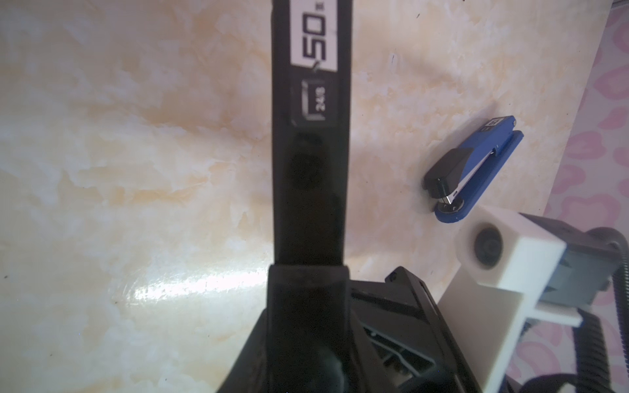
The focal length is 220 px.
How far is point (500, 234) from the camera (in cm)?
10.2
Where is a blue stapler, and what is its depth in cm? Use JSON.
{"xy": [457, 179], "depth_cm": 25.2}
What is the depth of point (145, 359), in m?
0.176
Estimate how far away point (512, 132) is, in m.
0.285
